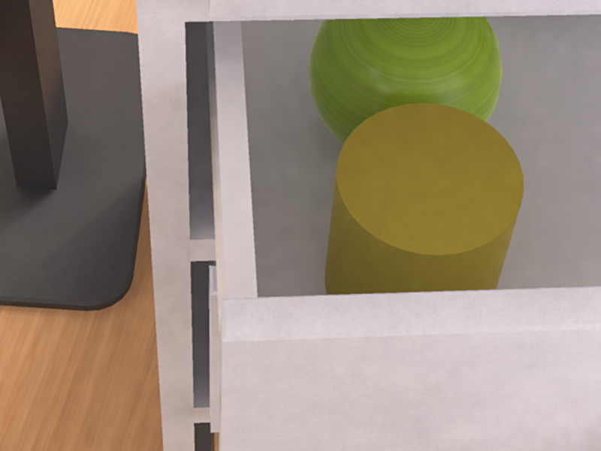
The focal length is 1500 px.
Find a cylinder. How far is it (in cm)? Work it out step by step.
Location: (422, 204)
Edges: (333, 199), (521, 199)
Size in the image = 521 - 333 = 188 px
Physical size ≈ 5.5 cm
Distance from the camera = focal length * physical size / size in the image = 1500 * 5.5 / 188 = 43.9 cm
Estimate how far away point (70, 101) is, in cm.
98.6
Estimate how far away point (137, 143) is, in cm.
96.9
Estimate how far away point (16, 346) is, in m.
0.891
